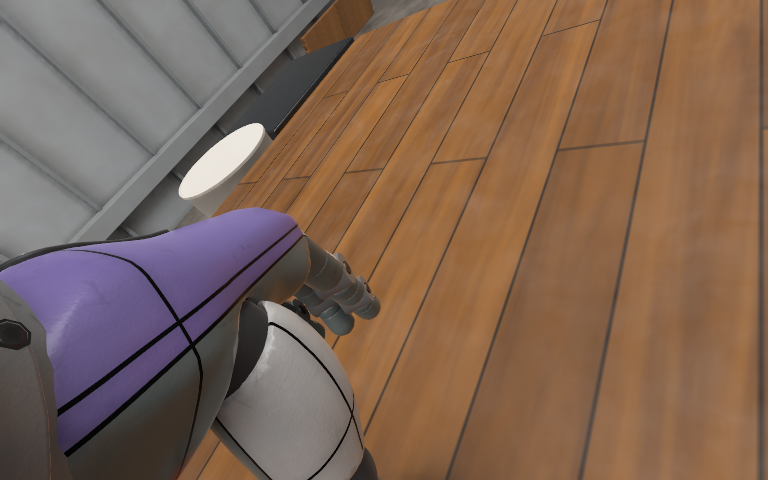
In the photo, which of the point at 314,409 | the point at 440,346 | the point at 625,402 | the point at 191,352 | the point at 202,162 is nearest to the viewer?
the point at 191,352

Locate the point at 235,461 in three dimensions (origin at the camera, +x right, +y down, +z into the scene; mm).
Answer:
(-139, 207, 388)

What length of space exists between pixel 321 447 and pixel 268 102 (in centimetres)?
197.1

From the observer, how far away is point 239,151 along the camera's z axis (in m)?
1.15

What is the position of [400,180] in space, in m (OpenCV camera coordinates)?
(0.022, -0.079, 0.553)

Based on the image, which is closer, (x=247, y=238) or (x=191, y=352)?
(x=191, y=352)

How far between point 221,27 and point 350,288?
13.461 ft

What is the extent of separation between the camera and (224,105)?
346.0cm

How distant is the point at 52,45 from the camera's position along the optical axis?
2.71 m

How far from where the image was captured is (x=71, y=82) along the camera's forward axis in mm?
2770

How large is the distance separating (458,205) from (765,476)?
317mm

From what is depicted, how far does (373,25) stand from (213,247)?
4.65 meters

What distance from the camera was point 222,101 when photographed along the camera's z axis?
3446 mm

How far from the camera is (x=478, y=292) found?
373mm

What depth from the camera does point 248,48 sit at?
148.75 inches

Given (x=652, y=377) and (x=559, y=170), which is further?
(x=559, y=170)

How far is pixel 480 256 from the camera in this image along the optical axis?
39.9 centimetres

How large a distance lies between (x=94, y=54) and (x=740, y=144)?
3.63m

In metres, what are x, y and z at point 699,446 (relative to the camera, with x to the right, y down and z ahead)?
(0.175, 0.115, 0.231)

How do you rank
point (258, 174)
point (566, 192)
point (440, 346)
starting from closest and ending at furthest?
point (440, 346), point (566, 192), point (258, 174)

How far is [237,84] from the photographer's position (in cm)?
354.4

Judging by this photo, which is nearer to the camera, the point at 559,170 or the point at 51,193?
the point at 559,170

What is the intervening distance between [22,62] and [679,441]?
3.59m
